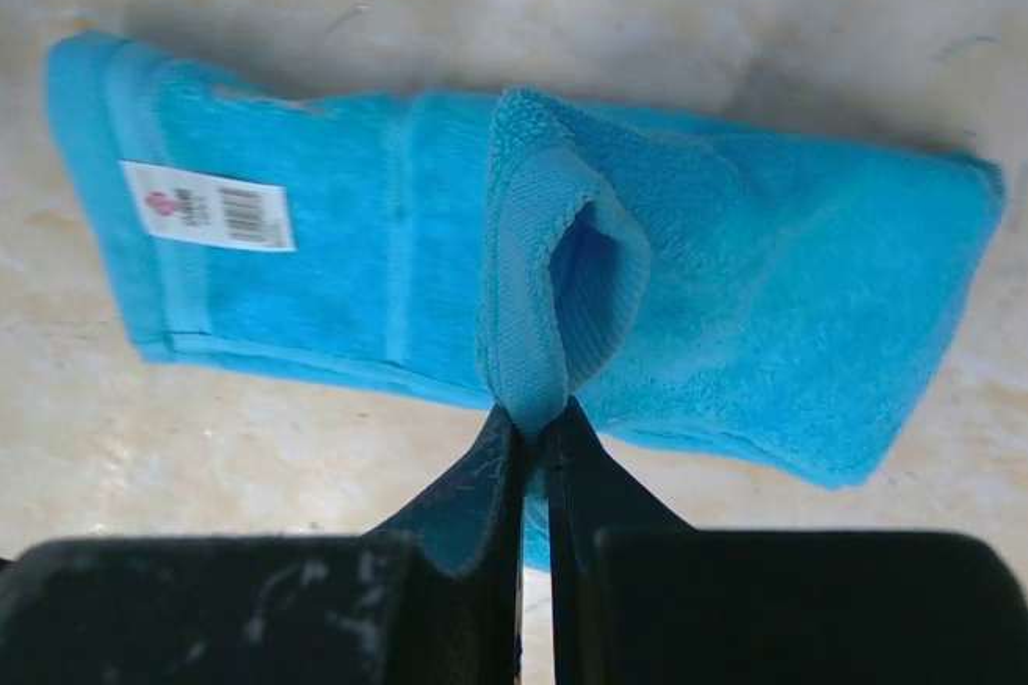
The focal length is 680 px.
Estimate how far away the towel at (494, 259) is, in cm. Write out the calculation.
True size ≈ 28.8 cm
Edge pixels: (78, 195), (952, 330)
Apparent size = √((952 - 78)² + (330 - 195)²) = 884 px
Depth = focal length × true size / apparent size = 680 × 28.8 / 884 = 22.2 cm
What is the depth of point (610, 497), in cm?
8.8
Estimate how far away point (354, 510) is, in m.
0.290
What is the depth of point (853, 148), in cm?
20.4
